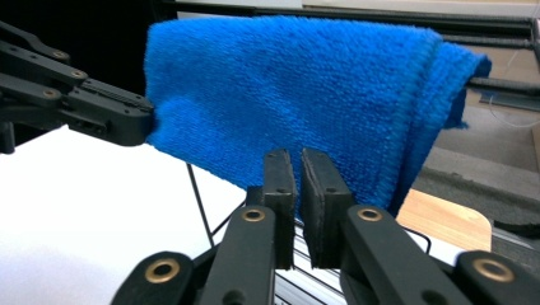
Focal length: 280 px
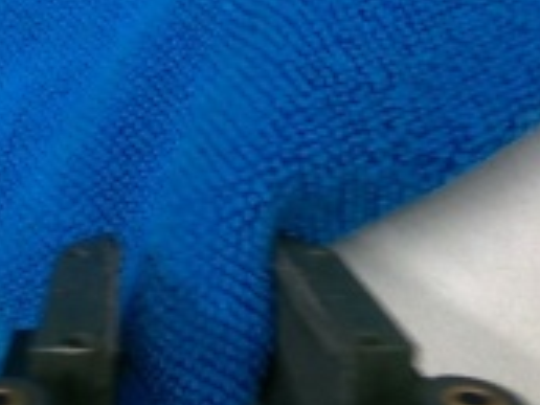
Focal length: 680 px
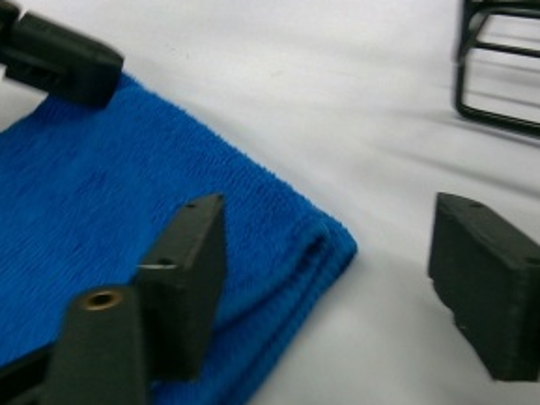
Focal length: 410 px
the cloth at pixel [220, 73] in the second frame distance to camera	10.7 cm
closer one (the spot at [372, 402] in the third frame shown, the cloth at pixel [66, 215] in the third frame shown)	The spot at [372, 402] in the third frame shown
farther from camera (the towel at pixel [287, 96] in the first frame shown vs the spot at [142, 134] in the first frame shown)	The spot at [142, 134] in the first frame shown
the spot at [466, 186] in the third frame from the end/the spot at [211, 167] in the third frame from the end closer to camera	The spot at [211, 167] in the third frame from the end
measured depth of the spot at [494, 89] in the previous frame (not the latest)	10.4 cm
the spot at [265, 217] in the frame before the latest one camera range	9.2 cm
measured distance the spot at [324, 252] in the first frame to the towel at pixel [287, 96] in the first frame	7.5 cm
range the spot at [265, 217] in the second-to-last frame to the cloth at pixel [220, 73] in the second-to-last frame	2.7 cm
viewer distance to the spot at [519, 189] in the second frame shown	12.6 cm
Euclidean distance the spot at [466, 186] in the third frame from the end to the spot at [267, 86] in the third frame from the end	143.0 cm
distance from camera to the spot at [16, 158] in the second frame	11.4 cm
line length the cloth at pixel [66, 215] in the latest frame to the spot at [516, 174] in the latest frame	16.7 cm
